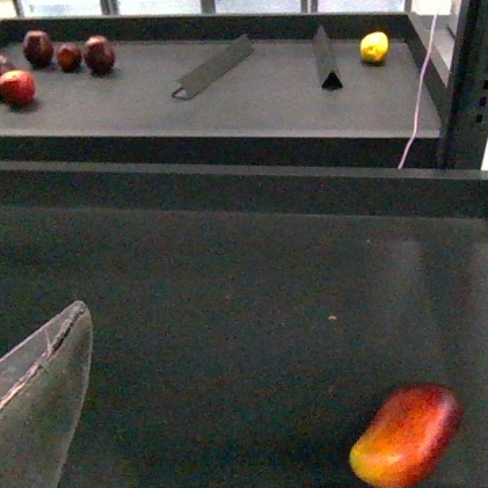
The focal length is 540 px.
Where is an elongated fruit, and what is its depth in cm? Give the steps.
Pixel: (404, 437)
Edge pixels: (372, 486), (443, 386)
Span in the image = √((443 - 372)² + (486 - 386)²) = 123 px
Real span ≈ 11.0 cm
Depth = focal length × real span / span in the image = 540 × 11.0 / 123 = 48.3 cm
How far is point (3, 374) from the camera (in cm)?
7.9
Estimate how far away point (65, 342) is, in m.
0.086
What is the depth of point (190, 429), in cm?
52.4
